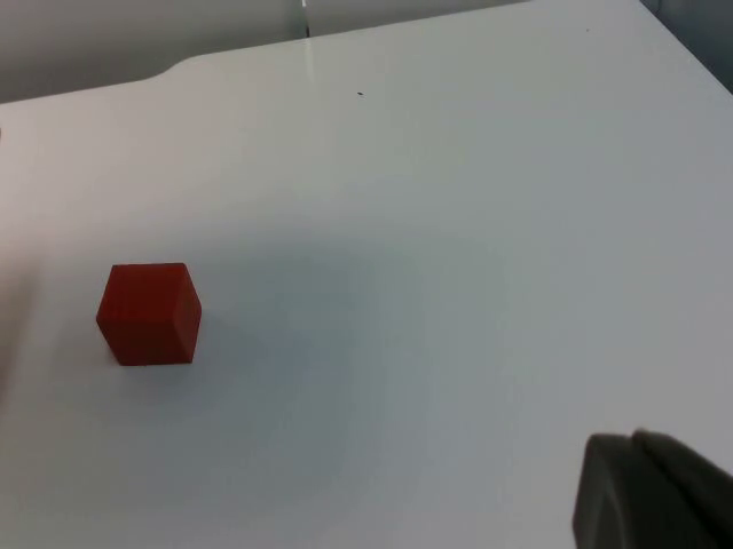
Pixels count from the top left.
Input: Find the depth of the cube seen at <149, 313>. No need to be exact.
Output: 18 inches
Input: Between point <606, 262> and point <170, 106>, how much farther out is the latter? No need to be exact.
Output: 6 inches
Input: Check whether point <667, 144> lies at a greater depth than point <272, 372>. Reply YES or NO.
Output: YES
Input: Point <497, 423> closer than 12 inches to the lens? Reply YES or NO.
Output: NO
